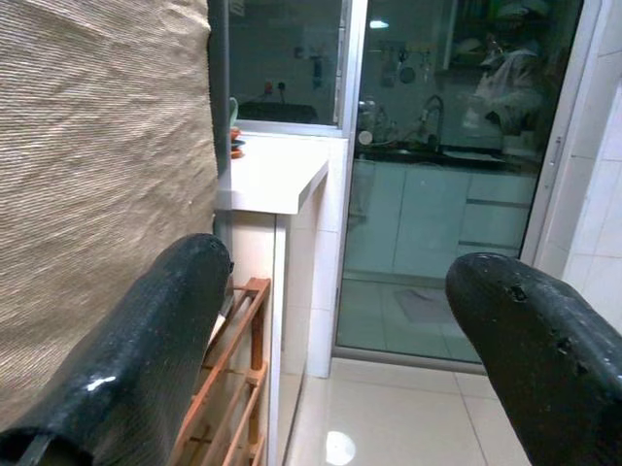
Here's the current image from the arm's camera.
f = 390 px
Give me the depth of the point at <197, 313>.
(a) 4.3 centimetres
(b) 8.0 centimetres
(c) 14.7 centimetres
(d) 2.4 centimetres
b

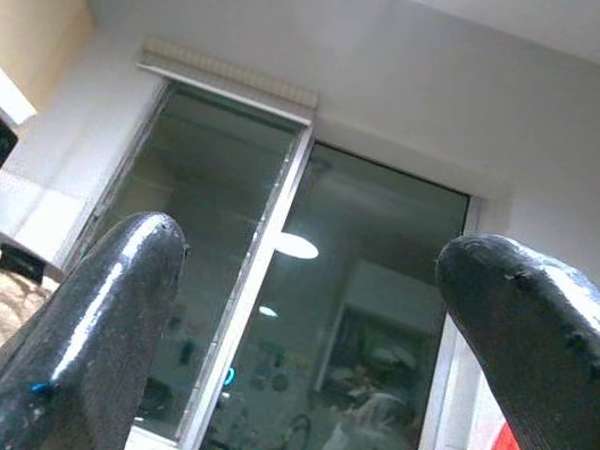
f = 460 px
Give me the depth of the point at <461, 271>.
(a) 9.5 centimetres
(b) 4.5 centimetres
a

